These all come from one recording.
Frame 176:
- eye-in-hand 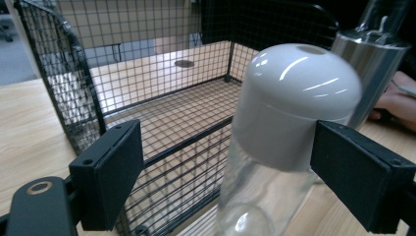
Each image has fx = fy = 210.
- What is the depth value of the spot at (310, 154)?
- Relative to the camera, the spot at (310, 154) sits at a depth of 11.1 cm.
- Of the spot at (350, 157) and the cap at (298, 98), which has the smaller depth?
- Checking the spot at (350, 157) against the cap at (298, 98), the one with less depth is the spot at (350, 157).
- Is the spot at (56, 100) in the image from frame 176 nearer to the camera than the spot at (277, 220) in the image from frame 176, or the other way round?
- Of the spot at (277, 220) in the image from frame 176 and the spot at (56, 100) in the image from frame 176, the one in front from the camera's view is the spot at (277, 220) in the image from frame 176.
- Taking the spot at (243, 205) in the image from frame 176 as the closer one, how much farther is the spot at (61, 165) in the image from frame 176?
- The extra depth of the spot at (61, 165) in the image from frame 176 over the spot at (243, 205) in the image from frame 176 is 9.7 cm.
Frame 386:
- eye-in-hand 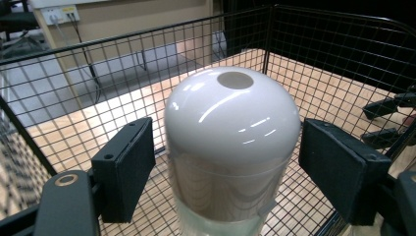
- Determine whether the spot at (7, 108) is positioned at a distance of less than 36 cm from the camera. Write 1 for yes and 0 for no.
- 1
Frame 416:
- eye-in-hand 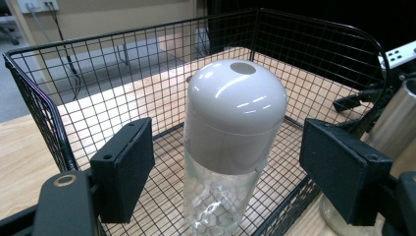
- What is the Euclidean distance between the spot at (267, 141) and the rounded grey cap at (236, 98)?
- Straight-line distance, the spot at (267, 141) to the rounded grey cap at (236, 98): 3.3 cm.
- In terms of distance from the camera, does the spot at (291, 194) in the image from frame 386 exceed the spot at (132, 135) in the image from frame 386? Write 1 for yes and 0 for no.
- 1
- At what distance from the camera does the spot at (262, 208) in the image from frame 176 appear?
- Relative to the camera, the spot at (262, 208) in the image from frame 176 sits at a depth of 13.7 cm.
